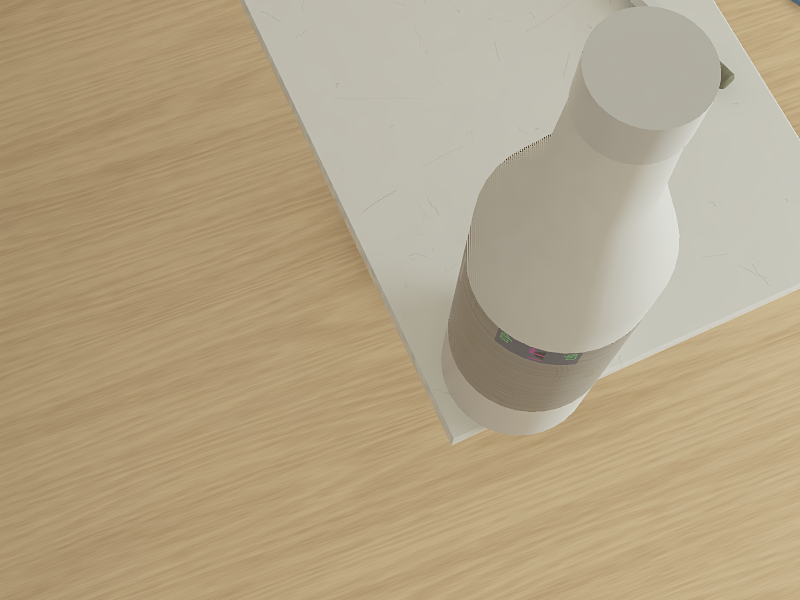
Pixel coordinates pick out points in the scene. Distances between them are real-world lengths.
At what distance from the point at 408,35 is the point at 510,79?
49 mm

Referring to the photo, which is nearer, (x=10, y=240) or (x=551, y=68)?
(x=551, y=68)

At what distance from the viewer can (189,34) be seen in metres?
0.66

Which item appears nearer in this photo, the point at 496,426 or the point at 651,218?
the point at 651,218

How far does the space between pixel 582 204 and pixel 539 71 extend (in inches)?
9.38

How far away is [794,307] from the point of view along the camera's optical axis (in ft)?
2.04

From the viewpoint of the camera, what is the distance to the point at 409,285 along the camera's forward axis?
0.48m

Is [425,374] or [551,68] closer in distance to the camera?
[425,374]

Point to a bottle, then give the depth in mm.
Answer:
[578, 227], 298 mm

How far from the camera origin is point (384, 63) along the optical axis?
1.678 feet

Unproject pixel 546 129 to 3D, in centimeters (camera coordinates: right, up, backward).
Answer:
(6.3, 7.3, -50.4)

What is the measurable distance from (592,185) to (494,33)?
257 mm

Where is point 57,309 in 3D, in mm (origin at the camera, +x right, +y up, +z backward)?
(-177, -5, -609)

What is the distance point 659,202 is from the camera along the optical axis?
30.1cm

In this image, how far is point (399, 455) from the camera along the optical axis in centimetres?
59.0

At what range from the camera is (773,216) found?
494 millimetres

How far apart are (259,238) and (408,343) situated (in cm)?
18.0

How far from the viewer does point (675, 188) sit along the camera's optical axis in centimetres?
49.7
